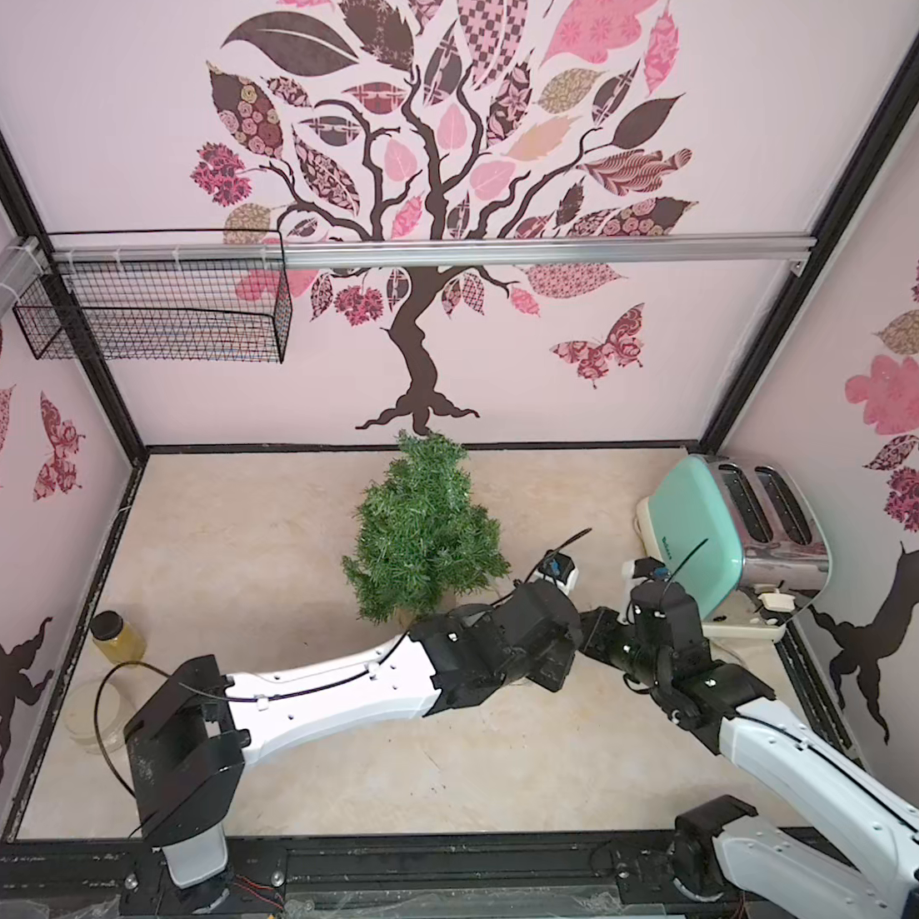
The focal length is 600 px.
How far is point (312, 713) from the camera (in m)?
0.475
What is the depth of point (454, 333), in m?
1.099
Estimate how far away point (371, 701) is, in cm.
49.7
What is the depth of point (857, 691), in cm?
89.7
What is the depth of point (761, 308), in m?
1.067
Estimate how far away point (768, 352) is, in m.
1.079
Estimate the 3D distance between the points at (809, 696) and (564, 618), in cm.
63.3
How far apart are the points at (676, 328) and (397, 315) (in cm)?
51.5
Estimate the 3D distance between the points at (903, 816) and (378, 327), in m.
0.937
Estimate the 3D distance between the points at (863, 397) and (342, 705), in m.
0.881
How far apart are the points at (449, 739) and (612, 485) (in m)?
0.597
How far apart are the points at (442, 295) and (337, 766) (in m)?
0.766
